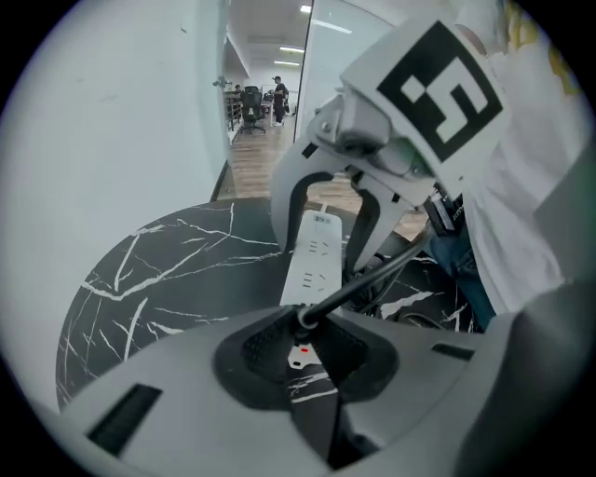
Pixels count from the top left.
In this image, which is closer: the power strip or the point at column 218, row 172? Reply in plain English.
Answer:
Pretty sure it's the power strip.
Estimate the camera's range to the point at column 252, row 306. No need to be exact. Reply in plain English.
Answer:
Depth: 0.13 m.
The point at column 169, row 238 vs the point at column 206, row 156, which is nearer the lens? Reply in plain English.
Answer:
the point at column 169, row 238
